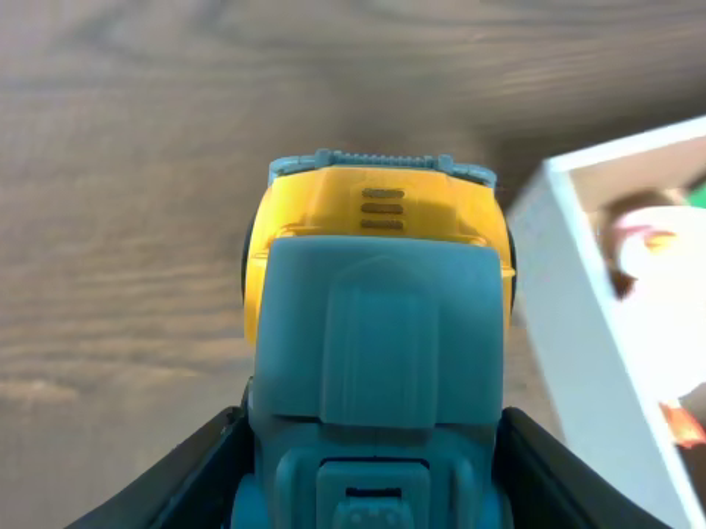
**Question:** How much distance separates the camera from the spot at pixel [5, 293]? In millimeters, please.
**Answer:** 297

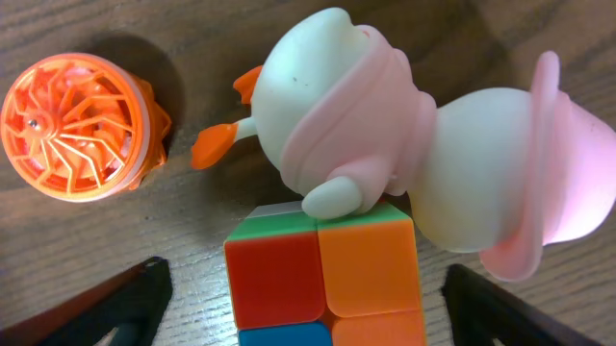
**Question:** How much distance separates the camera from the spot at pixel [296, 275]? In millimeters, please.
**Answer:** 80

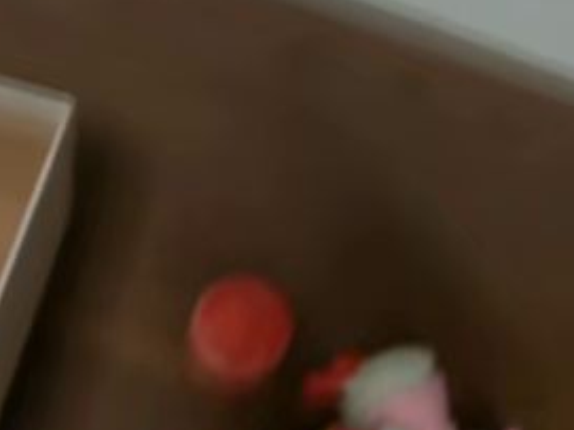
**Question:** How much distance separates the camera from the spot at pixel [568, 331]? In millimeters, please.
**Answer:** 449

